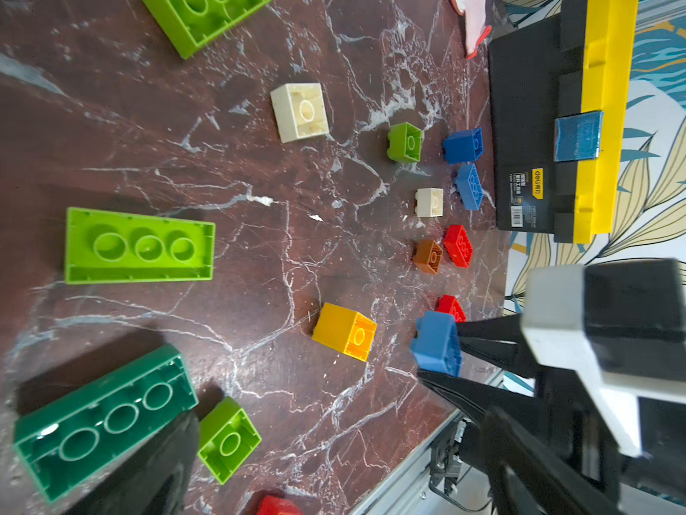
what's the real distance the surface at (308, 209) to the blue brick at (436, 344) 13.6 centimeters
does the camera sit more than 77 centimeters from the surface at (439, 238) No
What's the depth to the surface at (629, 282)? 10.2 centimeters
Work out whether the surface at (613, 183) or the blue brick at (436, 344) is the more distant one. The surface at (613, 183)
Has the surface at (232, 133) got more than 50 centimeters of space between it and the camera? No
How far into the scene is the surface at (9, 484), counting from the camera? 12.7 centimeters
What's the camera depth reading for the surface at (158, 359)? 14.9 centimeters
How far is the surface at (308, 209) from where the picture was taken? 23.9 centimeters
